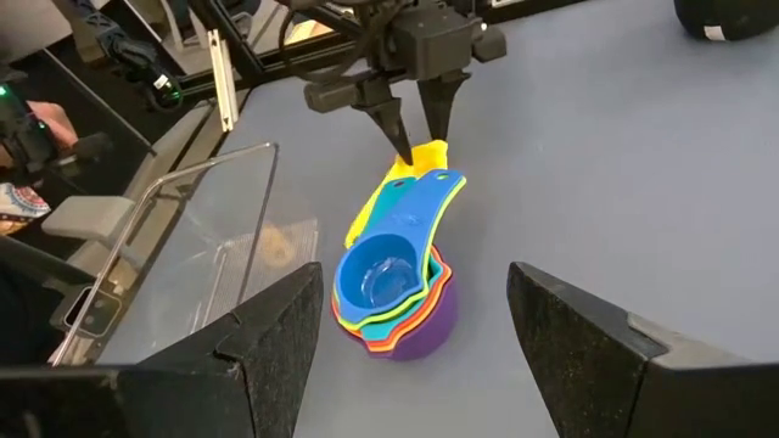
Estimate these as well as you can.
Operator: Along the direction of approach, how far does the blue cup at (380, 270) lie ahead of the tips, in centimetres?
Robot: roughly 15 centimetres
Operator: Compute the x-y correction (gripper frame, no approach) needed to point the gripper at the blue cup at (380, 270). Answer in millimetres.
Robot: left: 15 millimetres / down: 78 millimetres
